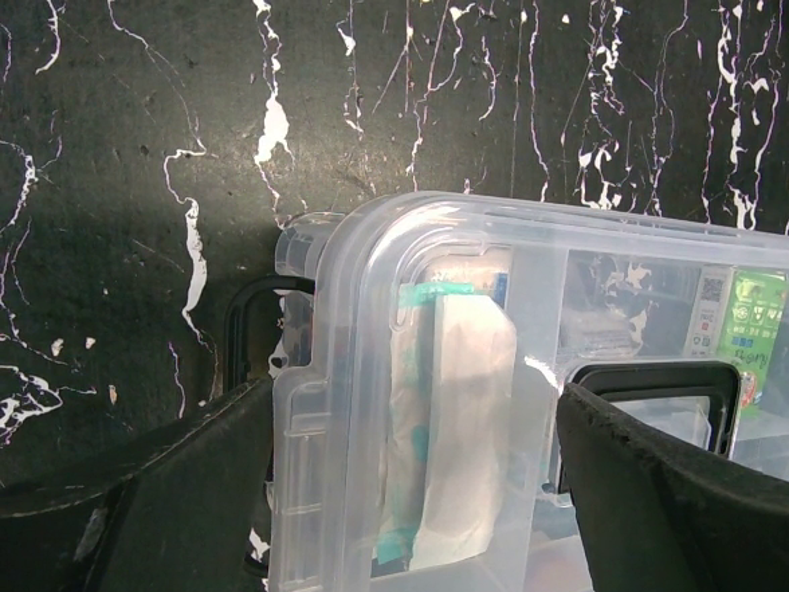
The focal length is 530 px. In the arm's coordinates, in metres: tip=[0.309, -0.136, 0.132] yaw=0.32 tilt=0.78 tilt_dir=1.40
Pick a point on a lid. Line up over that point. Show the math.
Lid: at (424, 526)
Going straight down, the gripper lands at: (410, 390)
Offset right in the picture ≈ 0.004 m
Offset up in the picture ≈ -0.043 m
Picture right, in the arm's axes = (cos(yaw), sin(yaw)) = (cos(0.32), sin(0.32)) = (0.949, 0.315)
Picture up, in the arm's axes = (-sin(yaw), cos(yaw)) = (-0.315, 0.949)
Move = offset right × picture right + offset up × picture up = 0.004 × (0.949, 0.315) + (-0.043) × (-0.315, 0.949) = (0.017, -0.040) m
Target = tip + move = (0.309, -0.136) + (0.017, -0.040) = (0.326, -0.176) m
Distance to move = √(0.017² + (-0.040)²) = 0.043 m
Lined up before moving (within 0.02 m)? 0.043 ≥ 0.02, so no
